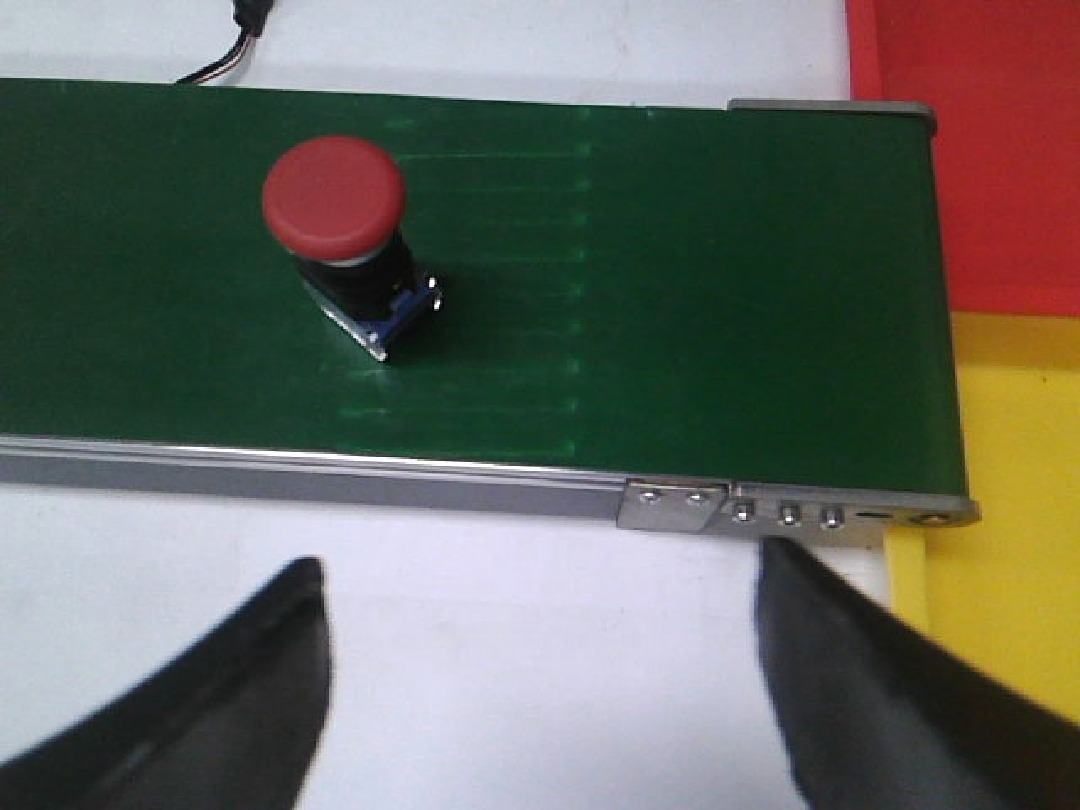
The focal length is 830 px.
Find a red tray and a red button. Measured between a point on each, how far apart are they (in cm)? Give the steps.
Red tray: at (996, 63), depth ≈ 41.2 cm
Red button: at (334, 189), depth ≈ 21.5 cm
Gap across the image ≈ 29.8 cm
Depth gap = 41.2 - 21.5 = 19.7 cm
Distance = √(gap across the image² + depth gap²) = √(29.8² + 19.7²) = 35.7 cm
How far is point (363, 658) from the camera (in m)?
0.32
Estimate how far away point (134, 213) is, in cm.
31.0
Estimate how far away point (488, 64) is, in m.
0.42
